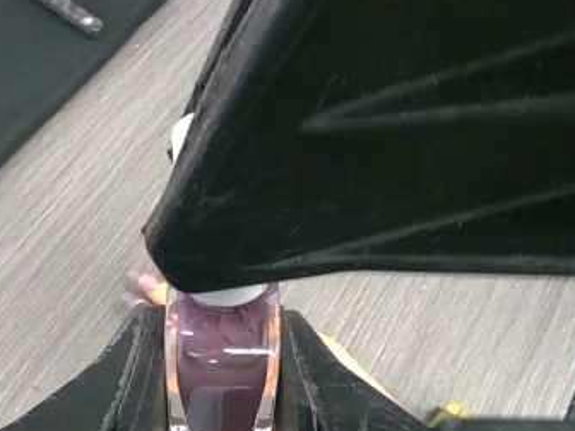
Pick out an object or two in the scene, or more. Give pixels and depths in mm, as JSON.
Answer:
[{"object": "small purple polish bottle", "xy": [225, 385], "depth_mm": 114}]

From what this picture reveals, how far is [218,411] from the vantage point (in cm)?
11.7

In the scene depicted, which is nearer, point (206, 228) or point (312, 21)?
point (312, 21)

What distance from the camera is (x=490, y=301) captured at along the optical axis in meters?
0.433

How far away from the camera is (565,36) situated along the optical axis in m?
0.069

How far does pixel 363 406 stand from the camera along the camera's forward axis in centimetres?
9.0

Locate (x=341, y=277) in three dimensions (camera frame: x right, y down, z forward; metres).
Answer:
(0.033, 0.039, 0.424)

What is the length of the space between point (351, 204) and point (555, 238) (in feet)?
0.082

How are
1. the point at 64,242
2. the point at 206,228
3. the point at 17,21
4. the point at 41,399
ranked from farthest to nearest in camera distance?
the point at 17,21 → the point at 64,242 → the point at 41,399 → the point at 206,228

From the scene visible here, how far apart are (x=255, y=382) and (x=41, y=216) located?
0.334 meters

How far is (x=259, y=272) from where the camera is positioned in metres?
0.096

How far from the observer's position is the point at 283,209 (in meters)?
0.087

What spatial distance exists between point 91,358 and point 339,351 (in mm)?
142

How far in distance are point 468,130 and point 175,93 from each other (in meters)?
0.416

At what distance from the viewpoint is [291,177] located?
83 millimetres

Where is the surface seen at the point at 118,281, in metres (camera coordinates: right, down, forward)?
(-0.102, 0.040, 0.399)

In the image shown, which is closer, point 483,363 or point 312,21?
point 312,21

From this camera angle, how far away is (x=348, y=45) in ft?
0.231
